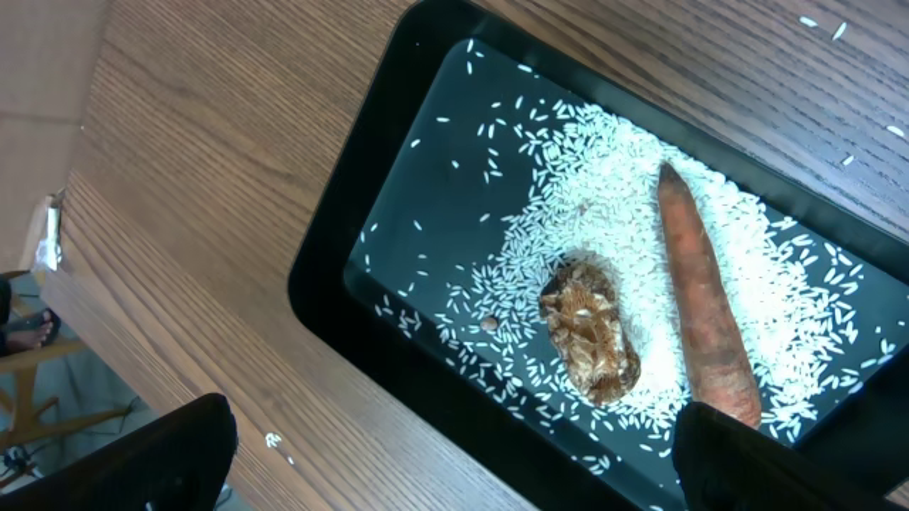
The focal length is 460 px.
Are my fingertips within 10 inches of the black tray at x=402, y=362?
=> yep
